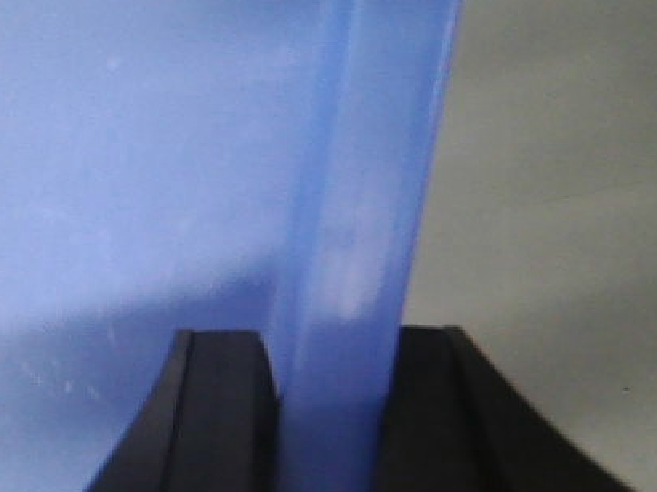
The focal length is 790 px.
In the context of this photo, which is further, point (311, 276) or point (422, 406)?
point (311, 276)

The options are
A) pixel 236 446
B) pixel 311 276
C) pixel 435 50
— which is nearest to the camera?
pixel 236 446

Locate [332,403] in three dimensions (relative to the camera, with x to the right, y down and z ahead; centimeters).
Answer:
(0.0, 1.9, 9.7)

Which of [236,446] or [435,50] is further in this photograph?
[435,50]

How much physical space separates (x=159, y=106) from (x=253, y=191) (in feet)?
0.089

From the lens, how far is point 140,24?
0.167 m

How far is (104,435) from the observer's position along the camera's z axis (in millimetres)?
167

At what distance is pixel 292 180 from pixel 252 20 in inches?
1.44

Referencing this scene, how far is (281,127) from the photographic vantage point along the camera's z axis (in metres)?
0.165

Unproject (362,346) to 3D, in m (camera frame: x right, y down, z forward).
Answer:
(0.004, 0.012, 0.099)

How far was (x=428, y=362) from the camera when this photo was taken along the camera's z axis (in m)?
0.101

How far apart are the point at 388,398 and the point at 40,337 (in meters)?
0.094

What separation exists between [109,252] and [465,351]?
0.087 metres

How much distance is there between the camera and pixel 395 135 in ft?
0.393

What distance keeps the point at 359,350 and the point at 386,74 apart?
0.044 meters

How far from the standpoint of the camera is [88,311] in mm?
164

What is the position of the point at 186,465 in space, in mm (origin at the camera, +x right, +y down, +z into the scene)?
(-14, 22, 83)

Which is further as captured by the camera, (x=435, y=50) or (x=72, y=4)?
(x=72, y=4)

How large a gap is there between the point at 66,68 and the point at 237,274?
57 millimetres

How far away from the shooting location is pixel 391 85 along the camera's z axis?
0.392ft

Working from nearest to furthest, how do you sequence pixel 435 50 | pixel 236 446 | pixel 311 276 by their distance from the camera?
pixel 236 446, pixel 435 50, pixel 311 276

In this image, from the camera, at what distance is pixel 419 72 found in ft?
0.373

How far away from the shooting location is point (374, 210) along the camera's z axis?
122mm
